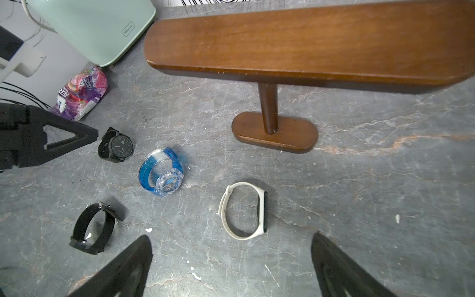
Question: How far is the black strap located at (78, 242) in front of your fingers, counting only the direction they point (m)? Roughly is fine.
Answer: Estimated 0.09 m.

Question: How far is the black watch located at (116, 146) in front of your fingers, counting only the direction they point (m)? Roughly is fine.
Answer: Estimated 0.22 m.

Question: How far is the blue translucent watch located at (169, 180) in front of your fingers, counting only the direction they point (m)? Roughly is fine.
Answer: Estimated 0.13 m.

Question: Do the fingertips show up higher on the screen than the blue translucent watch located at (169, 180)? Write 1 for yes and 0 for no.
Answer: 0.

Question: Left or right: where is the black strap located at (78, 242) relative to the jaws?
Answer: Going by the photo, left.

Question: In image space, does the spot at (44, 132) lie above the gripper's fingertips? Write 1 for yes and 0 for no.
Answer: 1.

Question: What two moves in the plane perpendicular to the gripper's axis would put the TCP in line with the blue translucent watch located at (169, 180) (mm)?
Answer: It's 94 mm left and 60 mm down in the gripper's frame.

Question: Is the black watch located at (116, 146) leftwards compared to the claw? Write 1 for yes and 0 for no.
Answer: 1

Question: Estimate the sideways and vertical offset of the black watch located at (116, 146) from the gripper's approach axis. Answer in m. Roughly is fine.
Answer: The sideways and vertical offset from the gripper's axis to the black watch located at (116, 146) is 0.23 m left and 0.05 m down.

